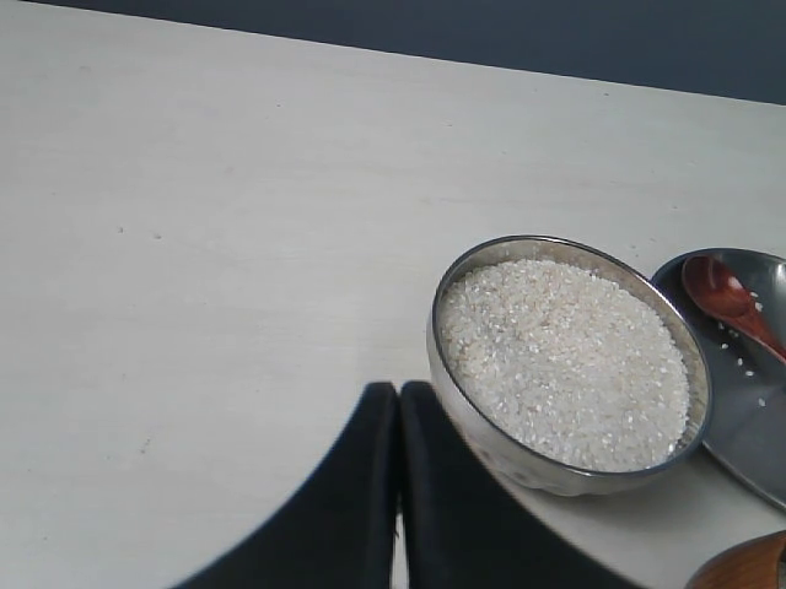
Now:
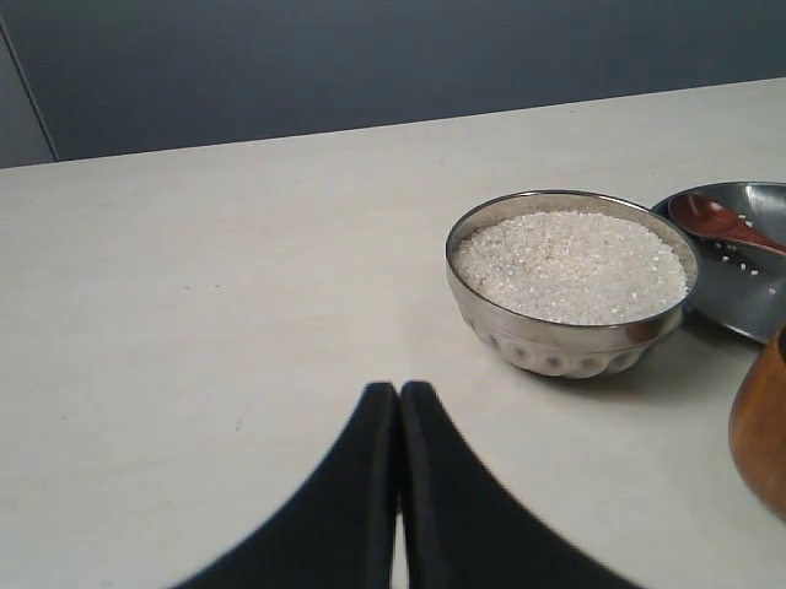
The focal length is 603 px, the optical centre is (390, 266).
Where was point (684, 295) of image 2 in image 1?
[682, 430]
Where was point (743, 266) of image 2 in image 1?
[740, 362]
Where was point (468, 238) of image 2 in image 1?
[461, 280]
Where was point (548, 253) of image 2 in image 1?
[545, 317]
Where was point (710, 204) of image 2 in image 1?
[729, 278]
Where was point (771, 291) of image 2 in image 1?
[761, 402]
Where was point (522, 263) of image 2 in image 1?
[514, 323]
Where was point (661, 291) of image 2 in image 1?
[659, 419]
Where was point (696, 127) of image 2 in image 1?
[733, 155]
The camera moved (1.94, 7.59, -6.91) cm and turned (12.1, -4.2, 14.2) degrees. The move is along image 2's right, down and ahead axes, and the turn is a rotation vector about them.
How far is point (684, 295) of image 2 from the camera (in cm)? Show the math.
Match in image 1: (682, 430)
Lens distortion: small
Without the rotation = (682, 430) rotated by (-12.1, 4.2, -14.2) degrees = (815, 492)
Shift in y = 492 − 295 = 197 px
Pixels from centre = 492 − 266 = 226 px
Depth = (focal length × move down − pixels from centre × move ahead) / shift = (603 × 7.59 − 226 × (-6.91)) / 197 = (4576.77 − (-1561.66)) / 197 = 6138.43 / 197 = 31.2 cm
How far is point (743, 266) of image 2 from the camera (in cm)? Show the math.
Match in image 1: (740, 362)
Lens distortion: small
Without the rotation = (740, 362) rotated by (-12.1, 4.2, -14.2) degrees = (850, 400)
Shift in y = 400 − 266 = 134 px
Pixels from centre = 400 − 266 = 134 px
Depth = (focal length × move down − pixels from centre × move ahead) / shift = (603 × 7.59 − 134 × (-6.91)) / 134 = (4576.77 − (-925.94)) / 134 = 5502.71 / 134 = 41.1 cm
